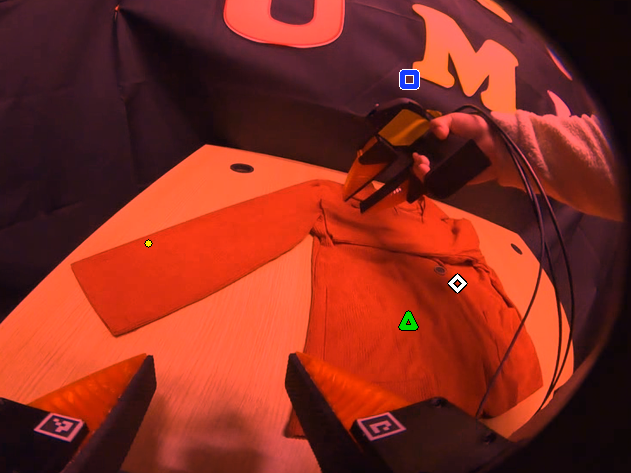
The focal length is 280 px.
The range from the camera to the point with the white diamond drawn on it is 15.9 inches.
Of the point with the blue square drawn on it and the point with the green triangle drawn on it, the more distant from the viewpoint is the point with the blue square drawn on it.
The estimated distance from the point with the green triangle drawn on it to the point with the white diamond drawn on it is 6.1 inches.
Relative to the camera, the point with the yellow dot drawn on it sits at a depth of 11.4 inches.
